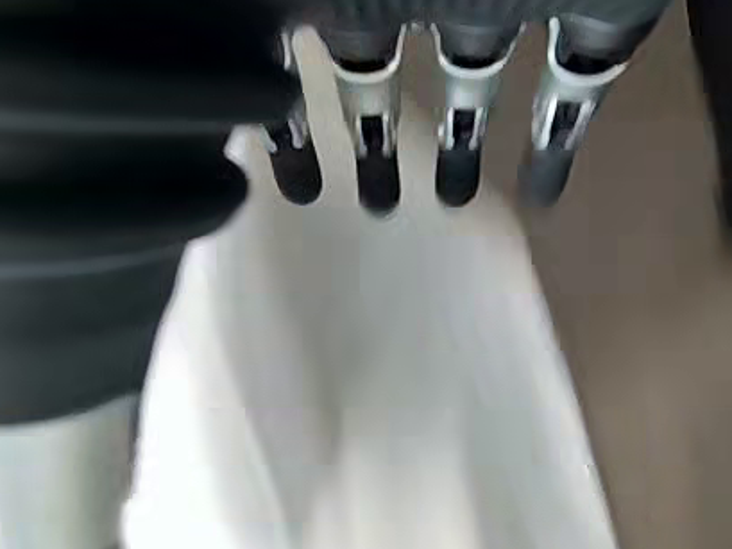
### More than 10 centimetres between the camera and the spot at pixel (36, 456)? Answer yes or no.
no

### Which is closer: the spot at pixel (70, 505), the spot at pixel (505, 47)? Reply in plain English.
Of the spot at pixel (70, 505) and the spot at pixel (505, 47), nearest the camera position is the spot at pixel (70, 505).

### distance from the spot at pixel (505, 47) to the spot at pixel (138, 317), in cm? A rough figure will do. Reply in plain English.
The spot at pixel (505, 47) and the spot at pixel (138, 317) are 10 centimetres apart.

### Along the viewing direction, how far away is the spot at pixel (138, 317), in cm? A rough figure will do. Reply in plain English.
The camera depth at the spot at pixel (138, 317) is 7 centimetres.

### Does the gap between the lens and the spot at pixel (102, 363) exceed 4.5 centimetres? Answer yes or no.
yes

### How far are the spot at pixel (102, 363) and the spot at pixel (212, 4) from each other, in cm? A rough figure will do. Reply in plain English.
Going straight from the spot at pixel (102, 363) to the spot at pixel (212, 4) covers 4 centimetres.

